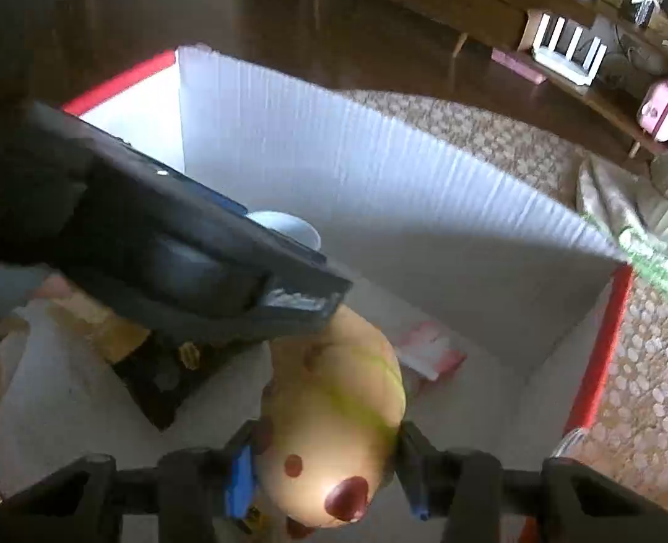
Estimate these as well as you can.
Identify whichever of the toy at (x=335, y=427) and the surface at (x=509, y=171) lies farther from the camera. the surface at (x=509, y=171)
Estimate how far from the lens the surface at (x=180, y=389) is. 0.206 meters
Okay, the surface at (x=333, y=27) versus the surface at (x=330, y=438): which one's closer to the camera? the surface at (x=330, y=438)
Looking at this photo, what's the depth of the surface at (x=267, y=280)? 0.082 meters
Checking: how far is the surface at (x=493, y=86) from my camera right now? 1.596 meters
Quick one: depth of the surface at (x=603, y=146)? 1.434 meters
